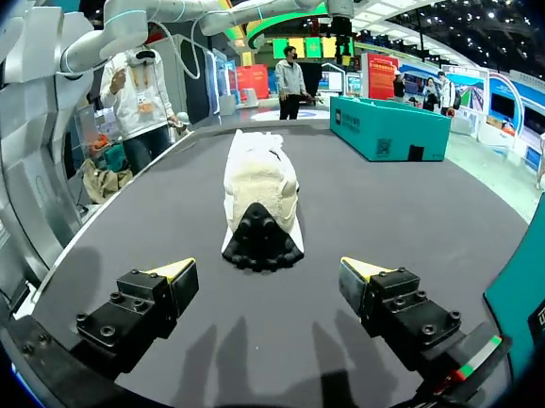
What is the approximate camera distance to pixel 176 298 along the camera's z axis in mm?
85

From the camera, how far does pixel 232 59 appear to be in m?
5.790

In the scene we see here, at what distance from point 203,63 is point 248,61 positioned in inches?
74.52

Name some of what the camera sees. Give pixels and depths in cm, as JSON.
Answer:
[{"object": "shoe", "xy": [259, 195], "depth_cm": 16.9}]

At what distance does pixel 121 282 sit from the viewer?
2.54 inches

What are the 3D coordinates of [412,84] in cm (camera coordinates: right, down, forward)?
(456.8, -373.6, 438.1)

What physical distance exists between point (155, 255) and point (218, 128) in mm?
807

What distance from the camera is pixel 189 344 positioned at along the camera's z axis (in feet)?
0.437

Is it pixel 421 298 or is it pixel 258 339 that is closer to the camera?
pixel 421 298

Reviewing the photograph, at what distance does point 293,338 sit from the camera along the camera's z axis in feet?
0.463

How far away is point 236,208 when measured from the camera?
176 millimetres

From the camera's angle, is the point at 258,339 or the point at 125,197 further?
the point at 125,197

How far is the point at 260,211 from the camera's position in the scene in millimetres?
170

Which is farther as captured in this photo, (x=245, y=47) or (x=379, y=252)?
(x=245, y=47)

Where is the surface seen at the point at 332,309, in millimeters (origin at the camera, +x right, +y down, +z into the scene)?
(56, 99, 162)

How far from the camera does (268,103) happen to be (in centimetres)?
654.7

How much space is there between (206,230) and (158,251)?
75 millimetres

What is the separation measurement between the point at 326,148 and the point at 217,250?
1.432 feet
